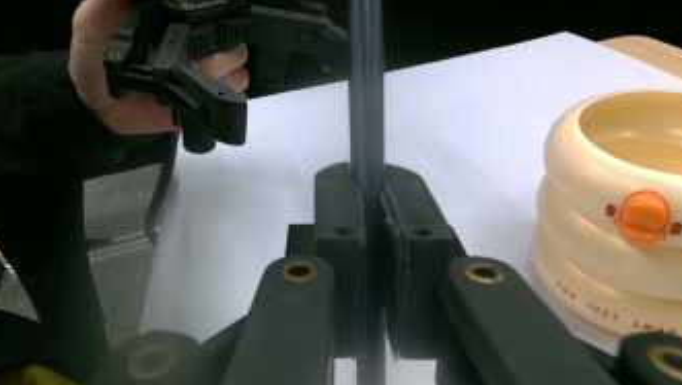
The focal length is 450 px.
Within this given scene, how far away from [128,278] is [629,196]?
1322 millimetres

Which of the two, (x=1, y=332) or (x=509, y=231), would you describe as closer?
(x=509, y=231)

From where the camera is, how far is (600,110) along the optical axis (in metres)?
0.237

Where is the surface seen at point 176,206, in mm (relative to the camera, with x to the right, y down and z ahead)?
(-142, 12, 380)

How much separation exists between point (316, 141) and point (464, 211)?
0.169 metres

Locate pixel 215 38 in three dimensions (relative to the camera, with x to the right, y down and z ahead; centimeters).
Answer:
(-7.3, -9.0, 25.3)

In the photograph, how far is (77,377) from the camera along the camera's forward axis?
392mm

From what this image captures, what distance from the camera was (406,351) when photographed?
7.9 cm

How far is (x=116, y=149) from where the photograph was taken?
33.3 centimetres

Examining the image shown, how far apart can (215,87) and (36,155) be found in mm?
226

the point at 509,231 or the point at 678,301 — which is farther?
the point at 509,231

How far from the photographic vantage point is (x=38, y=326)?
373 mm

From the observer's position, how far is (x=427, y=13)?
91.5 cm

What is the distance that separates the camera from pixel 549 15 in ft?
3.201

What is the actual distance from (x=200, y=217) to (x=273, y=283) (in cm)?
31.5

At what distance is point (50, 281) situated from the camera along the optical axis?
43.8 centimetres

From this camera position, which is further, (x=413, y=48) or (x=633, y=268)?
(x=413, y=48)

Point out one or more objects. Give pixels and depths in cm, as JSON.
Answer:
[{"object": "cream ringed cup", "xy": [658, 227], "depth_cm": 18.2}, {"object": "thin dark stick", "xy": [363, 52], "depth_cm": 9.0}]
